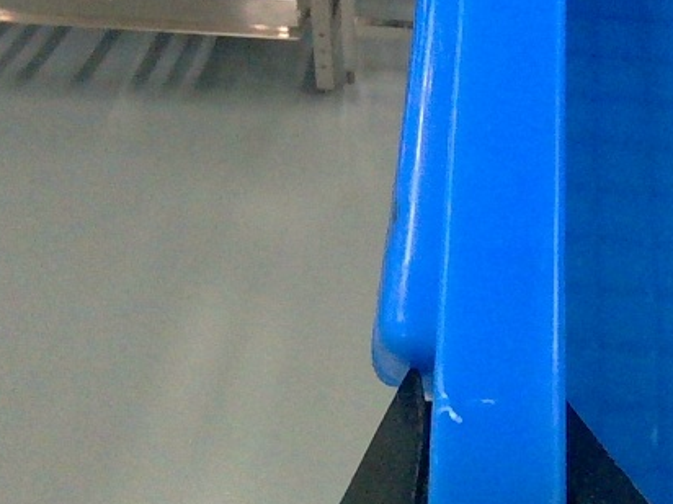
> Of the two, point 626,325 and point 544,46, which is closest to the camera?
point 544,46
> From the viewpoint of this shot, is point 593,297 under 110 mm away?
no
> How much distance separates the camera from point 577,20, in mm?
264 mm
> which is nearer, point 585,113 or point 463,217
point 463,217
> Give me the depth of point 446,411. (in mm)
72 mm
